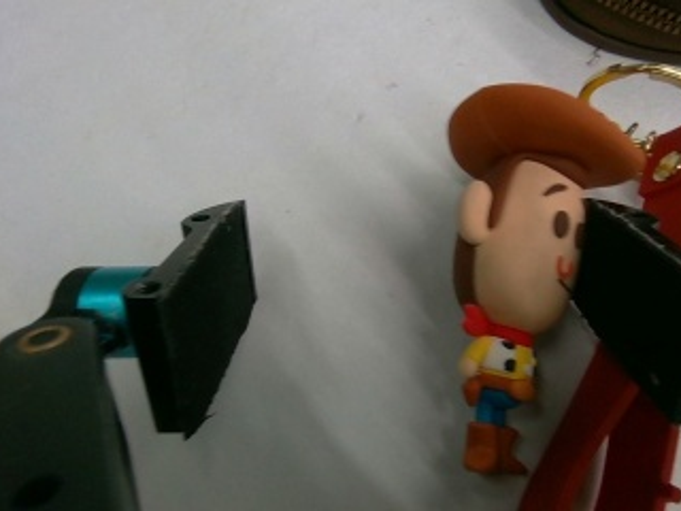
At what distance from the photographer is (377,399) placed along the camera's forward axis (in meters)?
0.09

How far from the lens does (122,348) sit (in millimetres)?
65

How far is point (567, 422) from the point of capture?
0.09 m

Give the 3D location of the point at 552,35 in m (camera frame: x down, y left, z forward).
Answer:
(-0.065, -0.062, 0.131)

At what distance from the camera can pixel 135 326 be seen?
59mm

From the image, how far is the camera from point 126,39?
0.13 meters

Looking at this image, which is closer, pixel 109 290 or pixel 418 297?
pixel 109 290

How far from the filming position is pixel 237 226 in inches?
3.26

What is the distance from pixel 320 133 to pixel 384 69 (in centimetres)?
2.8

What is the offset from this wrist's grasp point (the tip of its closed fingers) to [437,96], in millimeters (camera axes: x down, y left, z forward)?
(-49, -8, 11)

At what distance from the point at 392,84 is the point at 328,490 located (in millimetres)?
99

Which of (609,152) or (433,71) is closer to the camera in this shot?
(609,152)

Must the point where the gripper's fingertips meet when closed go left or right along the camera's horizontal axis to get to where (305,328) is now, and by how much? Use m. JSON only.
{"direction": "left", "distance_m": 0.025}

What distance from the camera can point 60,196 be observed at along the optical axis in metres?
0.11

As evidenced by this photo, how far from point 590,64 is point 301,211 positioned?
9.3cm

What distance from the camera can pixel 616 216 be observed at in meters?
0.07

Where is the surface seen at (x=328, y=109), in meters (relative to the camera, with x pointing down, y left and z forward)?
(-0.038, 0.003, 0.121)

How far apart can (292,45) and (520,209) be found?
0.276ft

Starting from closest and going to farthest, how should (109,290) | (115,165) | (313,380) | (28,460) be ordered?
(28,460) < (109,290) < (313,380) < (115,165)

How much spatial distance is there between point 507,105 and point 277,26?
0.08 metres

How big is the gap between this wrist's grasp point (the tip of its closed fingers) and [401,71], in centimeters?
5.9

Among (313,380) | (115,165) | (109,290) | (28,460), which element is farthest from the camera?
(115,165)

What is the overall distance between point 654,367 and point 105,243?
0.356 feet

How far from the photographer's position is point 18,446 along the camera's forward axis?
0.04 metres

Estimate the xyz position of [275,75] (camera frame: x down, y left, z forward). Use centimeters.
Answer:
(-4.9, 1.7, 12.6)

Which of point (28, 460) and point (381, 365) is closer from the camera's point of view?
point (28, 460)

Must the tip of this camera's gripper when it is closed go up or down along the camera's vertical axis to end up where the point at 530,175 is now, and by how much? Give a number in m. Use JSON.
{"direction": "up", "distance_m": 0.021}
